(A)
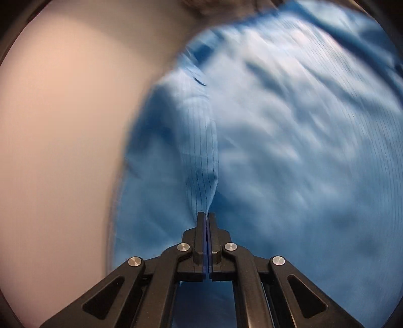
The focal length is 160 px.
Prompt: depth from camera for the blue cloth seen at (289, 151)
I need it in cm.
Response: ~13.3 centimetres

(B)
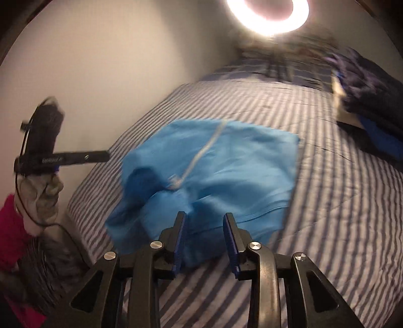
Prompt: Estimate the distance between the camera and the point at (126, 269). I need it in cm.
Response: ~6.2 centimetres

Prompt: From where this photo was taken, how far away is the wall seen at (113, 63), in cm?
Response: ~43.4 centimetres

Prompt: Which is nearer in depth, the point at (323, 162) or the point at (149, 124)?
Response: the point at (323, 162)

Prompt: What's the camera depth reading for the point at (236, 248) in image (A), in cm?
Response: ~7.4 centimetres

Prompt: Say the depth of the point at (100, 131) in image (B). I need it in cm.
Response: ~51.7 centimetres

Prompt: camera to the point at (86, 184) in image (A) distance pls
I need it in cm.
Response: ~33.2 centimetres

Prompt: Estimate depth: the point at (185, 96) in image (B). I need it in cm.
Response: ~63.9 centimetres

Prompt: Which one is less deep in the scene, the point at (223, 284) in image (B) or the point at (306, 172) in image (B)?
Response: the point at (223, 284) in image (B)

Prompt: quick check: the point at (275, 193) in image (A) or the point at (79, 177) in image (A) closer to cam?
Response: the point at (275, 193) in image (A)

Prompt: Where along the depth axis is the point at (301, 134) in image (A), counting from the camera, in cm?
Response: ~13.2 centimetres

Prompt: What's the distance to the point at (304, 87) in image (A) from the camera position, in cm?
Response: ~13.4 centimetres

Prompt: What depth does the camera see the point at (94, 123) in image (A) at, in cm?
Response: ~33.8 centimetres

